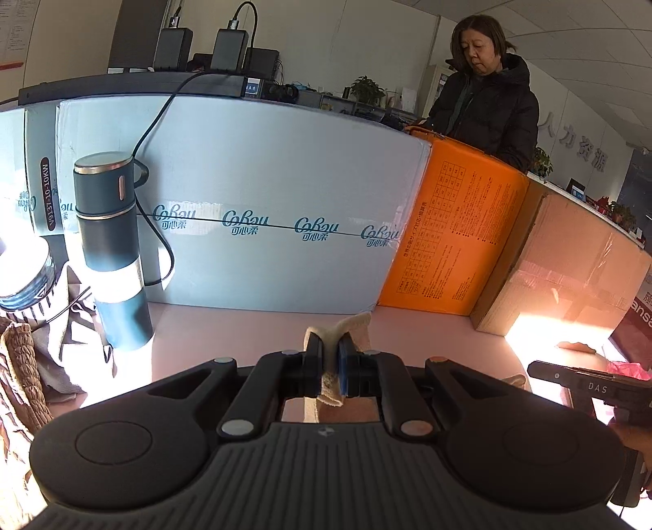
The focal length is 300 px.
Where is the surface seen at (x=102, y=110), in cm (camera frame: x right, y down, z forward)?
(-25.2, -17.4, 24.0)

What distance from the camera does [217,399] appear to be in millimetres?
74

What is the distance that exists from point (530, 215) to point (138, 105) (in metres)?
0.565

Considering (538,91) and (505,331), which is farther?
(538,91)

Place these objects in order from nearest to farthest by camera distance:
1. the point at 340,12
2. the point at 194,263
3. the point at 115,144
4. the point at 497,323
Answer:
1. the point at 115,144
2. the point at 194,263
3. the point at 497,323
4. the point at 340,12

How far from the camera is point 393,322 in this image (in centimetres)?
48.9

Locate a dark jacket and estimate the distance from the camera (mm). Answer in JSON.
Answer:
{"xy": [489, 102], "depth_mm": 830}

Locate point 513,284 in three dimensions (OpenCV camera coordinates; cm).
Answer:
(32.0, 3.2, 44.9)

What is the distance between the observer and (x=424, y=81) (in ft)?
10.569

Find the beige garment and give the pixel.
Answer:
(340, 326)

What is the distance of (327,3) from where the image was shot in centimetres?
271.1

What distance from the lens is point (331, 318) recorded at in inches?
18.34

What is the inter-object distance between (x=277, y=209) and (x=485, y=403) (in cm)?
32.8

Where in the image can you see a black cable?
(155, 121)

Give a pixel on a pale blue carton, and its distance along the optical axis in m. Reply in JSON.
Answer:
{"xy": [265, 184], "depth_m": 0.339}

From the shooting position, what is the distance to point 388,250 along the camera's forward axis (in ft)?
1.401

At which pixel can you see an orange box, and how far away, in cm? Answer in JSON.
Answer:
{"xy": [457, 228], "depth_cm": 45.2}

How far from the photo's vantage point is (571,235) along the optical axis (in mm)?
390

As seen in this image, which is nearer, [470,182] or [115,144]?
[115,144]

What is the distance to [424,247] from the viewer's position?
0.466 metres

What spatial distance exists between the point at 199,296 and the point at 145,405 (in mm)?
372

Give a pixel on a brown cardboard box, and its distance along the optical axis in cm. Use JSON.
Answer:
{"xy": [571, 269], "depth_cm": 41.7}

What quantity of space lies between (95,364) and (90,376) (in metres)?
0.018
